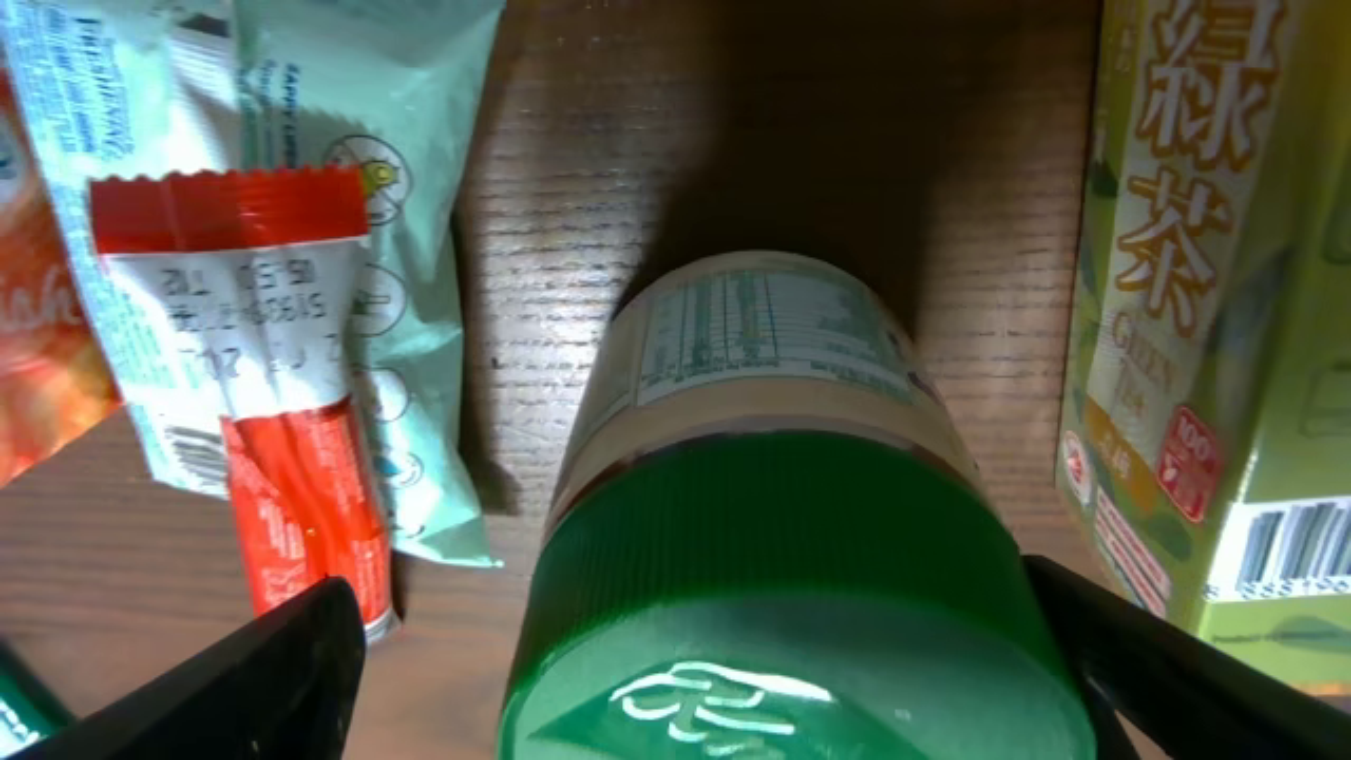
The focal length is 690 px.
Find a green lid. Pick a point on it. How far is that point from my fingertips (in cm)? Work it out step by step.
Where the fingertips would meet: at (667, 628), depth ~ 9.5 cm
Green lid: at (782, 613), depth ~ 6.2 cm
Forward = object depth - fingertip depth = 6.2 - 9.5 = -3.3 cm
Right of the fingertips ~ 1.0 cm
Down from the fingertips ~ -1.3 cm
Total distance = sqrt(forward**2 + right**2 + down**2) = sqrt((-3.3)**2 + 1.0**2 + (-1.3)**2) = 3.7 cm
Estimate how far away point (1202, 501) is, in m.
0.096
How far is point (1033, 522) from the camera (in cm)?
16.2
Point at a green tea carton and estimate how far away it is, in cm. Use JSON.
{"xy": [1204, 473], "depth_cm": 9.5}
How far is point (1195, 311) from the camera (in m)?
0.094
